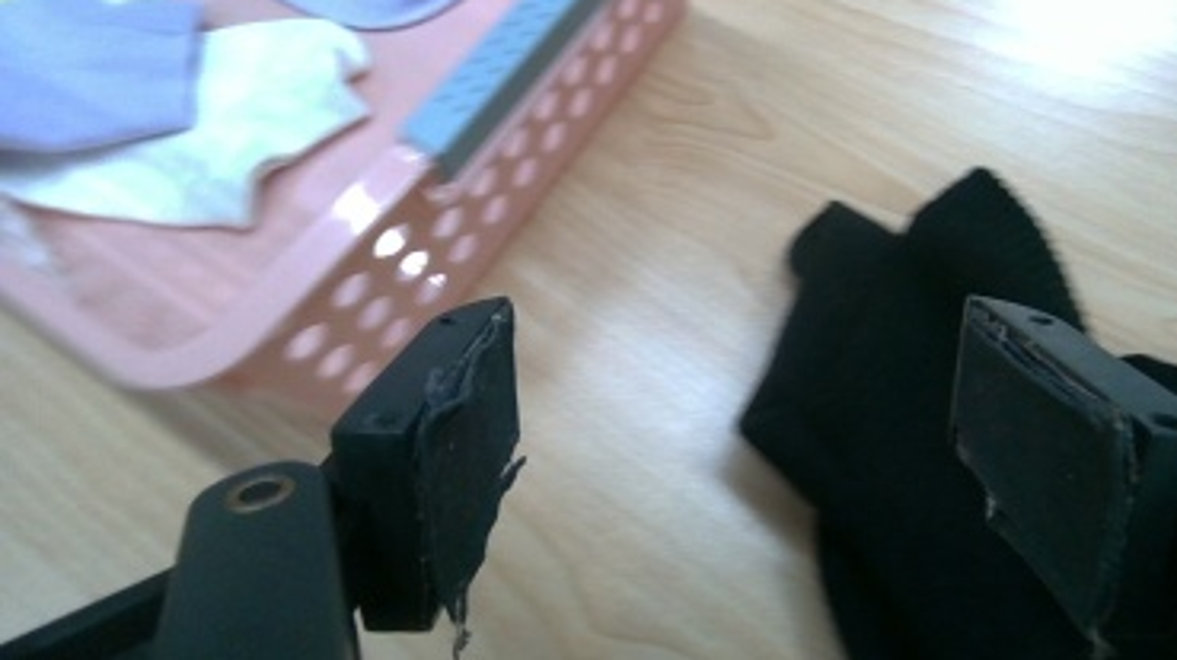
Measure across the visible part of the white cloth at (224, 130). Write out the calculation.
True size ≈ 10.6 cm
Edge pixels: (87, 212), (364, 48)
Size in pixels = √((364 − 87)² + (212 − 48)²) = 322 px
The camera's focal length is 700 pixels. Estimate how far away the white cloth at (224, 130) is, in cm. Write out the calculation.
Distance = focal length × true size ÷ size in pixels = 700 × 10.6 ÷ 322 = 23.0 cm
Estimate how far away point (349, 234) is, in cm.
13.4
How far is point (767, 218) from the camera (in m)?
0.23
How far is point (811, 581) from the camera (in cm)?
18.8
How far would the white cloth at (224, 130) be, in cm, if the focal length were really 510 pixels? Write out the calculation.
Distance = focal length × true size ÷ size in pixels = 510 × 10.6 ÷ 322 = 16.8 cm
